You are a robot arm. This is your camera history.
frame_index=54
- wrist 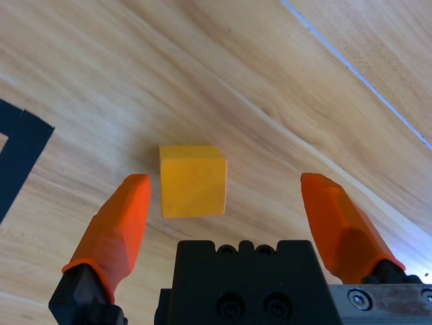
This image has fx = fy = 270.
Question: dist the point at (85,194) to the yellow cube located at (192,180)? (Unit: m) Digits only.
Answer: 0.084

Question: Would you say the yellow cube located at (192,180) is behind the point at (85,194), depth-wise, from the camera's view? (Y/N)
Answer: N

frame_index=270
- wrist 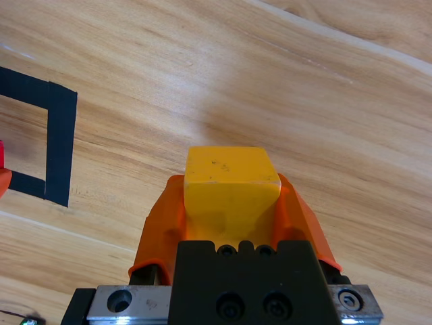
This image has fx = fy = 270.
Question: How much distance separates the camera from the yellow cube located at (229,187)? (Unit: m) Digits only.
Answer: 0.114

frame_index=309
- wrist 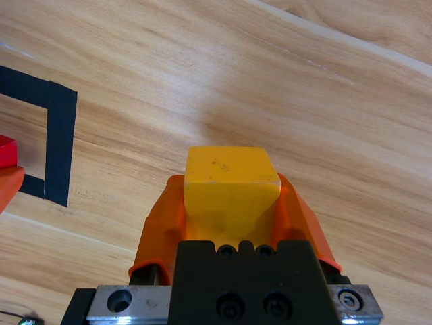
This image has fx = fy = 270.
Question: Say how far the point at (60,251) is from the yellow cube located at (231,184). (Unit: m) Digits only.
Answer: 0.218

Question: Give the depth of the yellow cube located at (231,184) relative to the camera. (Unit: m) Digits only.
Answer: 0.115

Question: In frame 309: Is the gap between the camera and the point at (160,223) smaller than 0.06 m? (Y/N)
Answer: N

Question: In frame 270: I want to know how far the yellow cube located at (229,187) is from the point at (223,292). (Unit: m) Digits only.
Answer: 0.053

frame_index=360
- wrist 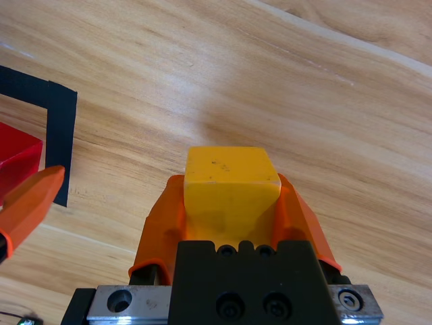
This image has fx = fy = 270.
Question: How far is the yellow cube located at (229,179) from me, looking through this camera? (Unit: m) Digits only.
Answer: 0.116

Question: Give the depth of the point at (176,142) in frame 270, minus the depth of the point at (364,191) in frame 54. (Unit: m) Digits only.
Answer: -0.054

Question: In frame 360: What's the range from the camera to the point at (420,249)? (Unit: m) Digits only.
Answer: 0.217

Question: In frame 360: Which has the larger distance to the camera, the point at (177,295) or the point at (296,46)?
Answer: point at (296,46)

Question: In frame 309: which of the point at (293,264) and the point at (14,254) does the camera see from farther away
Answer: point at (14,254)

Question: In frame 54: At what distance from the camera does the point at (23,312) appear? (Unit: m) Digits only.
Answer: 0.202

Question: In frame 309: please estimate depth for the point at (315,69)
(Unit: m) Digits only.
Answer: 0.160

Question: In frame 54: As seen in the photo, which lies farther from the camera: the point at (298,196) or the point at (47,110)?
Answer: point at (298,196)

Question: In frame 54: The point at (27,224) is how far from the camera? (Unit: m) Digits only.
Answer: 0.184

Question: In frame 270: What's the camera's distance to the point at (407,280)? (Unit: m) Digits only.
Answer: 0.235

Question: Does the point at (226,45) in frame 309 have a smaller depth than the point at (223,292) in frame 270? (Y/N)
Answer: N

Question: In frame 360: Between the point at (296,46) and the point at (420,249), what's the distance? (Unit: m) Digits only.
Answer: 0.195

